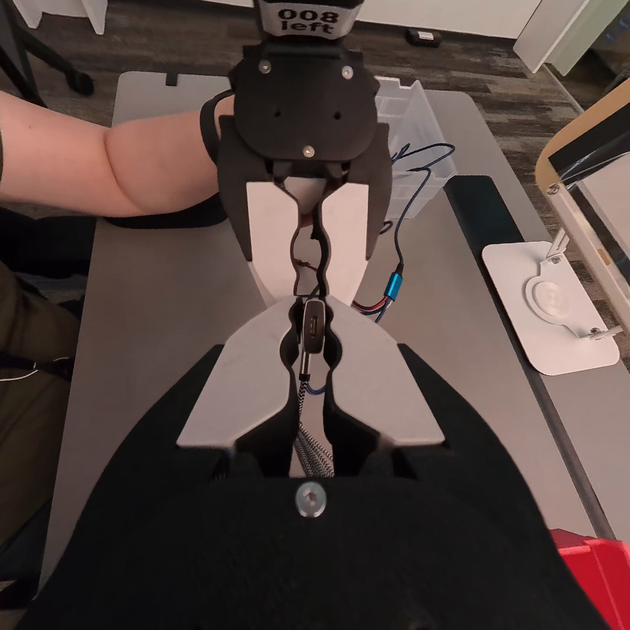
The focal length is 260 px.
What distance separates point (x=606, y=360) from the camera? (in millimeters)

403mm.

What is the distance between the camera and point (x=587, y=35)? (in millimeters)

2205mm.

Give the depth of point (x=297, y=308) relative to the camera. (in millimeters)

122mm.

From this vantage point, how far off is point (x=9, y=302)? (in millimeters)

302mm.

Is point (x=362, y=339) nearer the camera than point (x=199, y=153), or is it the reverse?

Point (x=362, y=339).

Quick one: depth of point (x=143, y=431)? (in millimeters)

67mm.

